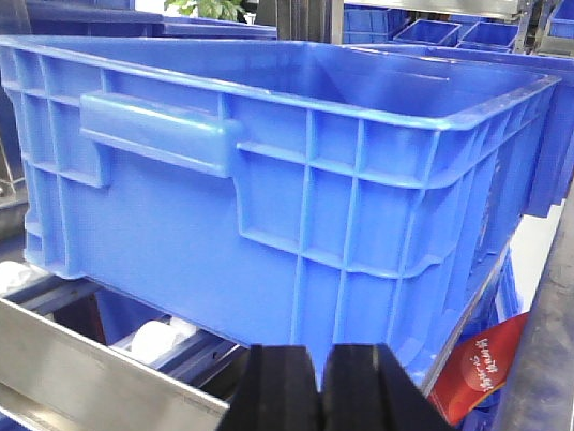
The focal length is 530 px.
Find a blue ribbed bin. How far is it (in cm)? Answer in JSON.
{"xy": [300, 203], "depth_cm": 26.5}
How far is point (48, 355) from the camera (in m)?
0.308
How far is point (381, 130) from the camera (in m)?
0.230
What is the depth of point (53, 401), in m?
0.322
